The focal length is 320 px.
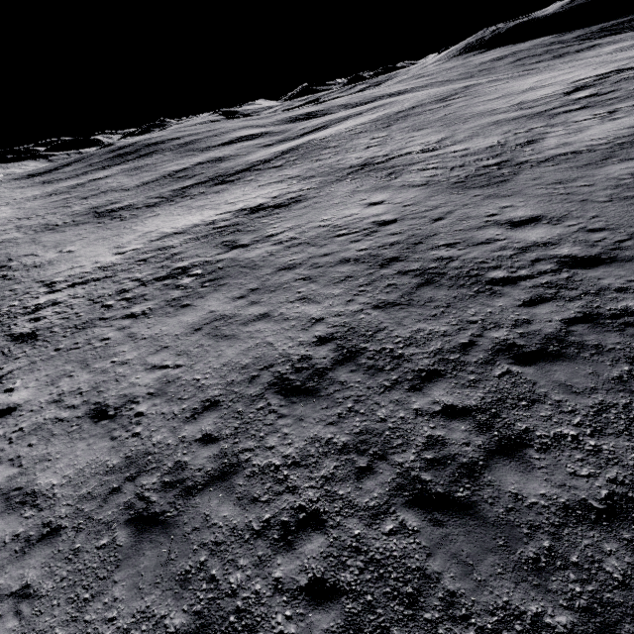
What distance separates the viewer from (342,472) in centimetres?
650

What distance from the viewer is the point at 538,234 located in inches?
426

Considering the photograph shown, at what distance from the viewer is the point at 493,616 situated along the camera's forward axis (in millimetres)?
4492

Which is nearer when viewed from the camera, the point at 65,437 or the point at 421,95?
the point at 65,437

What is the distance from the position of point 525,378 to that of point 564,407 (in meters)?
0.87

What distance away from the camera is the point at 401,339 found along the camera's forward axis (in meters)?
8.85

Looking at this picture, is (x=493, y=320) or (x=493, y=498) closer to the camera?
(x=493, y=498)

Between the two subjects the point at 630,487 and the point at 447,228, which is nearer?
the point at 630,487

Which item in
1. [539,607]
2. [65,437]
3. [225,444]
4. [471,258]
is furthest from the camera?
[471,258]

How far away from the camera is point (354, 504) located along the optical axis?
236 inches

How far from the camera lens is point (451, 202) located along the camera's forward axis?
1467 cm

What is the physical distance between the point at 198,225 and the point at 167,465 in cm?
2098

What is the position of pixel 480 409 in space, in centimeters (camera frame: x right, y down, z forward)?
(349, 197, 675)

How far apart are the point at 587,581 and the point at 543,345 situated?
4592 mm

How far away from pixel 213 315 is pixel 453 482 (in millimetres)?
9896

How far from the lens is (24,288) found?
21766 mm

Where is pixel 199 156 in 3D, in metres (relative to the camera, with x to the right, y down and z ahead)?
(-21.86, -29.98, 59.03)

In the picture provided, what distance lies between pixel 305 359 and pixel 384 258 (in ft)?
18.8

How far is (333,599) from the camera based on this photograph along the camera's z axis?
502 centimetres

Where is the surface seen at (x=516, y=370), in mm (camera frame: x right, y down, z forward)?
(4541, 1228, 7211)

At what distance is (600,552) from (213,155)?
64128mm

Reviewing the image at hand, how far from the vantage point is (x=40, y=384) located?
457 inches

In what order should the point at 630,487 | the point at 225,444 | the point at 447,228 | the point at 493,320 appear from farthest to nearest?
the point at 447,228 → the point at 493,320 → the point at 225,444 → the point at 630,487
